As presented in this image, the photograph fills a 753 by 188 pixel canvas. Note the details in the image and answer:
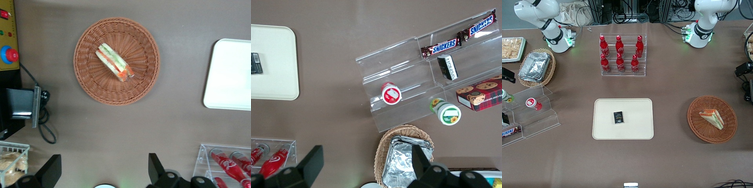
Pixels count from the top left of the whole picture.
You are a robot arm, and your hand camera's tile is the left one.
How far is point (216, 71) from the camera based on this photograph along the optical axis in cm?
58.0

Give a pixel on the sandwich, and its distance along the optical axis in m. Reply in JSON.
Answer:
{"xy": [115, 62], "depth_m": 0.461}

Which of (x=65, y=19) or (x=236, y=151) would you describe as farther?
(x=236, y=151)

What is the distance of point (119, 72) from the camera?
0.451 meters

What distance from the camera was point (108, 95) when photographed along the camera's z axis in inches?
22.27

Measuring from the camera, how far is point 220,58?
0.569m

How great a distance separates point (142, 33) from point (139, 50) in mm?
62

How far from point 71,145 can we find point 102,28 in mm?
486

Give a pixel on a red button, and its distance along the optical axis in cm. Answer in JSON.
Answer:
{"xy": [7, 54], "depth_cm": 47.3}

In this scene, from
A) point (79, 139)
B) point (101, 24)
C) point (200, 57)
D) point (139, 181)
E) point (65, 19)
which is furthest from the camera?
point (139, 181)

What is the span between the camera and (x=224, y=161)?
1.972 feet

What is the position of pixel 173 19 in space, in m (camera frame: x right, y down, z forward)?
(0.167, -0.273, 0.536)

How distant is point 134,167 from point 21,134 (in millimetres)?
499

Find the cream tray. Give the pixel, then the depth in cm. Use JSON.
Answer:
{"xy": [231, 78], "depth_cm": 58.8}

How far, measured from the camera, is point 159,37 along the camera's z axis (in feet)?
1.804

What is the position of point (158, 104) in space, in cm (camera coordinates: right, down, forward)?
(12.7, 3.4, 61.0)

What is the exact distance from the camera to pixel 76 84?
22.98 inches

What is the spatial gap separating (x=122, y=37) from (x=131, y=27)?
52mm

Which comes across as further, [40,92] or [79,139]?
[79,139]

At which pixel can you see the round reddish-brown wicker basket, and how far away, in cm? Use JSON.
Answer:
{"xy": [94, 82], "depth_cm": 56.9}

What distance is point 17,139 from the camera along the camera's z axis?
2.079ft
